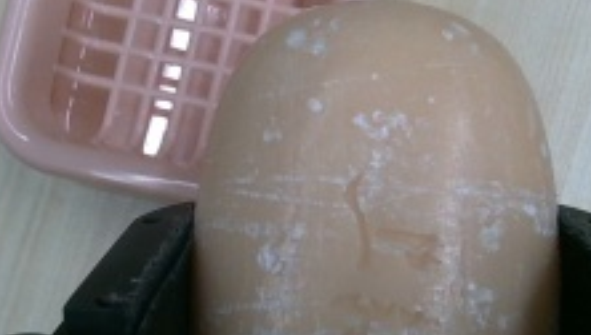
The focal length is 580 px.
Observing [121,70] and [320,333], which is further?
[121,70]

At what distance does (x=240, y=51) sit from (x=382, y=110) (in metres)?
0.09

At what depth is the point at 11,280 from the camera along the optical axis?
0.557 ft

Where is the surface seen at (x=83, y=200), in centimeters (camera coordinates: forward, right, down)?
(17.1, -6.2, 1.0)

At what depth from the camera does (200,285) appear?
8.2 centimetres

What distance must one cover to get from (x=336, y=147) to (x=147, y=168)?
3.00 inches

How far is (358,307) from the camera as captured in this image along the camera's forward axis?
0.07 metres

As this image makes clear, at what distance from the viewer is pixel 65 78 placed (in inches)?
6.19

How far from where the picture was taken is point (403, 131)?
0.08 metres

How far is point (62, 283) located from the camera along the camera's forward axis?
0.553ft

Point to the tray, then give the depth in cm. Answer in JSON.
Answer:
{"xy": [38, 110], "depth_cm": 14.9}

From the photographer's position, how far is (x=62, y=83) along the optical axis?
0.16 metres

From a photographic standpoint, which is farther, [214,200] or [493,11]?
[493,11]

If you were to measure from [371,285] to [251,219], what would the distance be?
0.060 ft

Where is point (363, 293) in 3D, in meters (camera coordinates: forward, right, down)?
(0.072, 0.009, 0.016)

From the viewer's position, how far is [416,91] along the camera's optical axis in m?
0.08

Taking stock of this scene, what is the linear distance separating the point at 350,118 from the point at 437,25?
0.070 ft

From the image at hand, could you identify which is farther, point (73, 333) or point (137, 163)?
point (137, 163)
